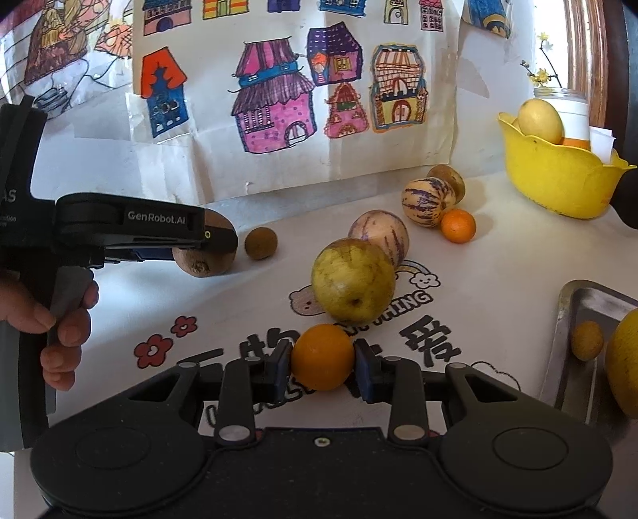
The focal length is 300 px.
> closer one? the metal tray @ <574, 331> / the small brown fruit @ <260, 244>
the metal tray
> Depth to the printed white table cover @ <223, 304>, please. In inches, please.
8.5 in
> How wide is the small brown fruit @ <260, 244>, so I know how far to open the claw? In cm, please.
3.0 cm
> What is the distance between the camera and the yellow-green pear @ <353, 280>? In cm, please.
16.0 cm
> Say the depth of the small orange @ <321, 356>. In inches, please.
4.9 in
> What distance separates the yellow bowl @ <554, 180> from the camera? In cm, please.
25.7 cm
